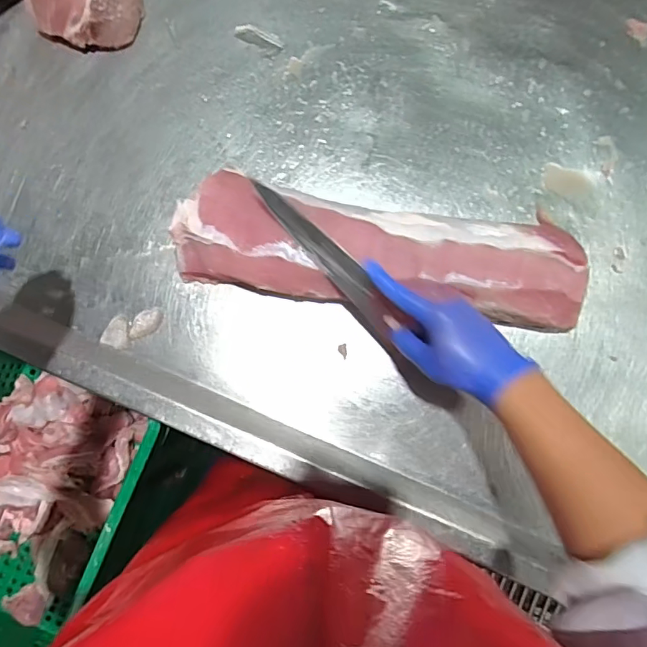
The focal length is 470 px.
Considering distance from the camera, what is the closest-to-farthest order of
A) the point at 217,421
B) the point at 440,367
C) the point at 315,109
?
the point at 440,367 → the point at 217,421 → the point at 315,109

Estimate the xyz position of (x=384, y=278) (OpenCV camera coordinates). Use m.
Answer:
(0.061, -0.044, 0.468)

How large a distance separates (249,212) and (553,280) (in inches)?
13.05

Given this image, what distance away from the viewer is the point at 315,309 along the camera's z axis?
0.552 meters

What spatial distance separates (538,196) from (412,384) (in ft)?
0.872

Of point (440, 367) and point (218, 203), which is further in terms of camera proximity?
point (218, 203)

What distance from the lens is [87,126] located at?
1.892 feet

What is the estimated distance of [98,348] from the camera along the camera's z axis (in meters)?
0.535

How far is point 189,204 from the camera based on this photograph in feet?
1.656

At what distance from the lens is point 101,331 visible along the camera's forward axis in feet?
1.780

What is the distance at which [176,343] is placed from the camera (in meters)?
0.544

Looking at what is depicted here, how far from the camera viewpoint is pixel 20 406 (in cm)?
83.4

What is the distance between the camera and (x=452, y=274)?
495 mm

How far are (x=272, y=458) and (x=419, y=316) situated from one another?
219 mm

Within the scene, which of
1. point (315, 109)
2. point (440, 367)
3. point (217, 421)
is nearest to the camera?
point (440, 367)

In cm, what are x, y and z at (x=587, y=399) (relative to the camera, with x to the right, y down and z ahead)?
(29.7, 8.5, 53.1)

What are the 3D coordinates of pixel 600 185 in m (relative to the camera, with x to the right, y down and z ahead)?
(0.325, -0.162, 0.553)

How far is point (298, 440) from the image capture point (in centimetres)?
51.8

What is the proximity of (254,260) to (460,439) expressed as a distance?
0.299 m

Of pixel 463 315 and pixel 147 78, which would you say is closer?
pixel 463 315

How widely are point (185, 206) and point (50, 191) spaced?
0.636 ft

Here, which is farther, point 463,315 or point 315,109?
point 315,109

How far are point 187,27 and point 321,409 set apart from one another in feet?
1.637
